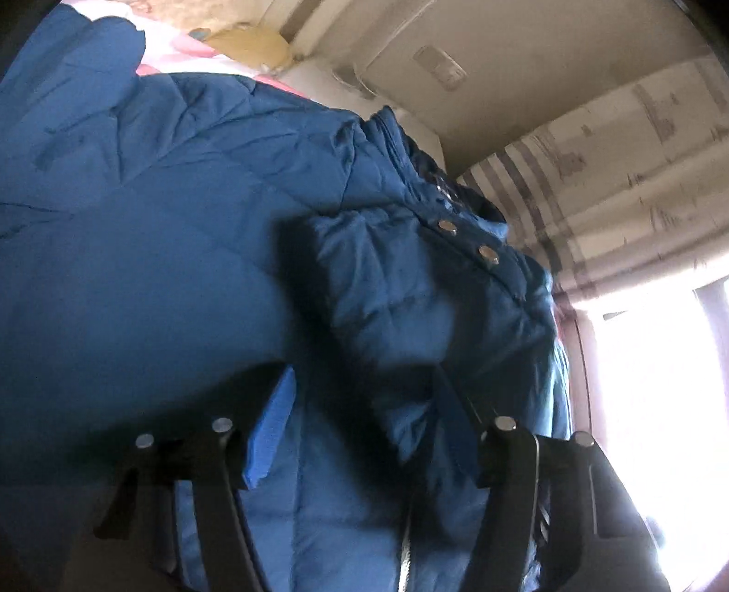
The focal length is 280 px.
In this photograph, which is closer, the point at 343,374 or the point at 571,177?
the point at 343,374

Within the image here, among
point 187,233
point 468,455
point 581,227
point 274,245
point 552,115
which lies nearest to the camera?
point 468,455

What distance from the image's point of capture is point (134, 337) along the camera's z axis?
0.074 meters

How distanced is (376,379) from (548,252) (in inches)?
26.95

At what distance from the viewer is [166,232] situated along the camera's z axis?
3.57 inches

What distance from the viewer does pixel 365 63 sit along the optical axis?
663mm

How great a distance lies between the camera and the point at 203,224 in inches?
3.98

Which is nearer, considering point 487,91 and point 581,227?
point 581,227

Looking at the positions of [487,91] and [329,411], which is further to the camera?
[487,91]

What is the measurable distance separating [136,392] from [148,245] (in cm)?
5.5

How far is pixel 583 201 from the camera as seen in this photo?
0.550 meters

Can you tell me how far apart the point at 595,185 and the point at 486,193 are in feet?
1.085

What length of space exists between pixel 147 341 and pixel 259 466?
58 millimetres

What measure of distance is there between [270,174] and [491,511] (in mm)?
155

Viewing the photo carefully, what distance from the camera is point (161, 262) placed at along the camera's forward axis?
0.284 feet

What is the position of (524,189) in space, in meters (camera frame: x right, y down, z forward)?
(0.450, -0.302, 0.666)

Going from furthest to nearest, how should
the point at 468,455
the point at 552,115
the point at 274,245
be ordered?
the point at 552,115 > the point at 274,245 > the point at 468,455

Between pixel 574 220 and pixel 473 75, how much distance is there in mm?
567

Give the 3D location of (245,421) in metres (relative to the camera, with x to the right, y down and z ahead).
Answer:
(-0.033, 0.035, 0.069)

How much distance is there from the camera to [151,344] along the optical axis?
0.077 m

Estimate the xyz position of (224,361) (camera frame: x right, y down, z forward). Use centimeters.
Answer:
(-5.1, 2.4, 9.2)

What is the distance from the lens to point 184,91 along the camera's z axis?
3.78 inches

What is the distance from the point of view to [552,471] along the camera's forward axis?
5.4 centimetres
